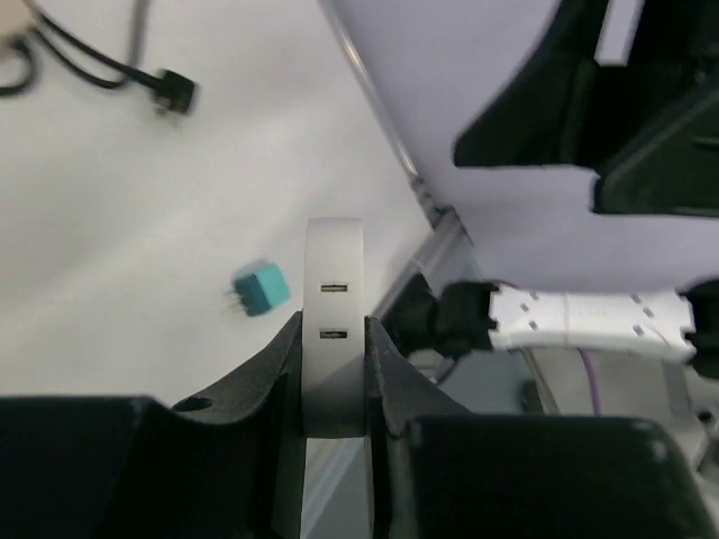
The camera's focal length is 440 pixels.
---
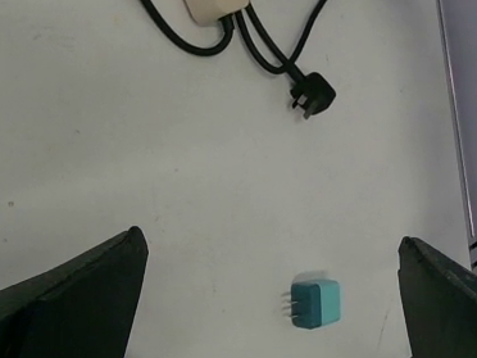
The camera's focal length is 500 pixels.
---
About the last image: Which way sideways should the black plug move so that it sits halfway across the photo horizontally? left
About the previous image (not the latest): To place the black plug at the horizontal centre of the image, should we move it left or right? right
